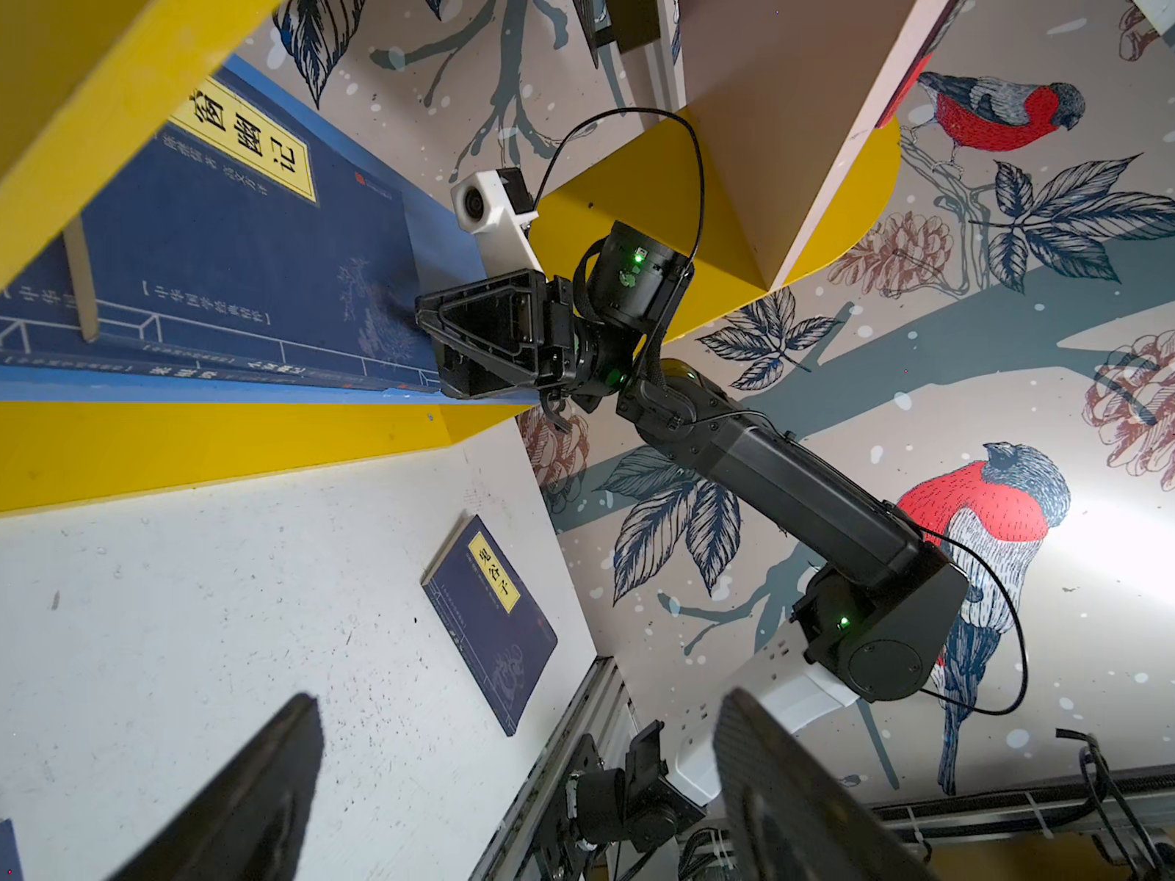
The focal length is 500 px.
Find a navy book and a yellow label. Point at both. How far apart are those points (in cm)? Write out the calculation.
Navy book: at (487, 610), depth: about 55.2 cm
Yellow label: at (487, 561), depth: about 58.2 cm
Gap in the image plane: about 4.4 cm
Depth gap = 58.2 - 55.2 = 3.0 cm
Distance = sqrt(gap in the image plane^2 + depth gap^2) = sqrt(4.4^2 + 3.0^2) = 5.3 cm
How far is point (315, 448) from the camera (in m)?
0.416
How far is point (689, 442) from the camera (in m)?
0.378
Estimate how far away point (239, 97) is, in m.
0.221
